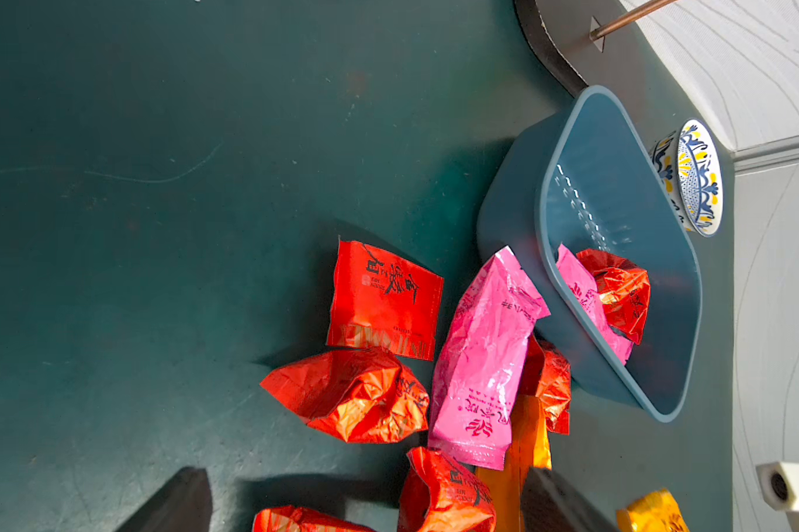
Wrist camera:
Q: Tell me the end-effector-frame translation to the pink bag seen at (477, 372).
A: In the tool frame, the offset from the fingertips to the pink bag seen at (477, 372) is 6.4 centimeters to the right, 6.7 centimeters down and 12.2 centimeters forward.
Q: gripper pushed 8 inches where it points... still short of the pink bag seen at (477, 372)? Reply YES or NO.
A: NO
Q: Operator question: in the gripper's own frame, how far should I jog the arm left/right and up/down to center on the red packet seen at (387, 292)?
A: In the tool frame, pointing the fingers straight at the red packet seen at (387, 292) calls for a shift of 1.0 centimeters to the right and 2.2 centimeters down.
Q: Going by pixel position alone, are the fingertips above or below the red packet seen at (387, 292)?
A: In the shot, the fingertips are below the red packet seen at (387, 292).
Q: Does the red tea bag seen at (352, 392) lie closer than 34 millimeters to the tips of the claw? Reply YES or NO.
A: NO
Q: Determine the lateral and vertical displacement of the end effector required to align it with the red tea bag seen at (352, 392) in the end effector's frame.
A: Move the gripper 0.8 centimeters to the left and 3.7 centimeters down.
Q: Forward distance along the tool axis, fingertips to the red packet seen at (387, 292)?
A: Roughly 13.5 centimeters ahead of the tips.
